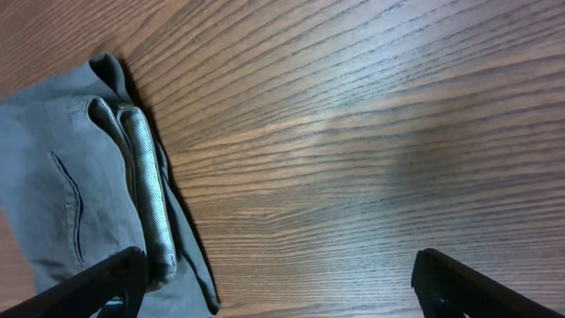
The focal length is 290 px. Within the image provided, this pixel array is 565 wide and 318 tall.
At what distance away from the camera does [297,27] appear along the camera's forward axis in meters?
0.205

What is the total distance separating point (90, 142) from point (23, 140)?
0.412 ft

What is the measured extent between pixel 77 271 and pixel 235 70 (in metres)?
0.309

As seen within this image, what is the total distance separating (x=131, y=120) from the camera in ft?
0.851

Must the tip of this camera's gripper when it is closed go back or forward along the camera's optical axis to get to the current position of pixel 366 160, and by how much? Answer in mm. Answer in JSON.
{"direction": "forward", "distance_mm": 115}

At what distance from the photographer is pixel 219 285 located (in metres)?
0.295

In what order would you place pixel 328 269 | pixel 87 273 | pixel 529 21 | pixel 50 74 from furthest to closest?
pixel 50 74
pixel 328 269
pixel 529 21
pixel 87 273

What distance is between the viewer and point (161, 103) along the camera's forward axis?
0.873 feet

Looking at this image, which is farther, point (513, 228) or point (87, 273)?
point (513, 228)

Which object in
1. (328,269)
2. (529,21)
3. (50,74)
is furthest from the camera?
(50,74)

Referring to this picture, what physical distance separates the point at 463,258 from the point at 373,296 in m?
0.075

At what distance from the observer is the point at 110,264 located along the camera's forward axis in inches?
3.04

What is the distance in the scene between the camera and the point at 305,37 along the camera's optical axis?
20.4cm

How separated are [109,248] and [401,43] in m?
0.329

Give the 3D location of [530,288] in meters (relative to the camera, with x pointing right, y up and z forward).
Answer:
(0.167, -0.087, 0.190)

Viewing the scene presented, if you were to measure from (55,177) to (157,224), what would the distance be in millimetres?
153

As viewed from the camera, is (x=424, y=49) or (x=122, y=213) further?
(x=122, y=213)

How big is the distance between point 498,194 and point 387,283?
103 mm

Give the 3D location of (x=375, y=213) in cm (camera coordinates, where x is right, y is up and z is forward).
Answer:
(7.2, -4.2, 21.6)

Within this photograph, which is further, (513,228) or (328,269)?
(328,269)

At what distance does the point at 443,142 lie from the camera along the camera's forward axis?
188mm

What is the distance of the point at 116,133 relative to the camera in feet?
0.822

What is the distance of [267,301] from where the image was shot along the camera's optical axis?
276 mm

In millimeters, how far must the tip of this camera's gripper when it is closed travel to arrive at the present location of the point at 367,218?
142

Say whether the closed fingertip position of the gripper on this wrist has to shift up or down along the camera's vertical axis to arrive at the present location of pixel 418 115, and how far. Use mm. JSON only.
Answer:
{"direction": "up", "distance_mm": 63}

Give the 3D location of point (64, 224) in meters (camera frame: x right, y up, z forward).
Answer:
(-0.248, -0.077, 0.327)

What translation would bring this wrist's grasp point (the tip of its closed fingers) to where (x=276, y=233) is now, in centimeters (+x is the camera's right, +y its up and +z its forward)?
(-0.3, -3.2, 15.9)
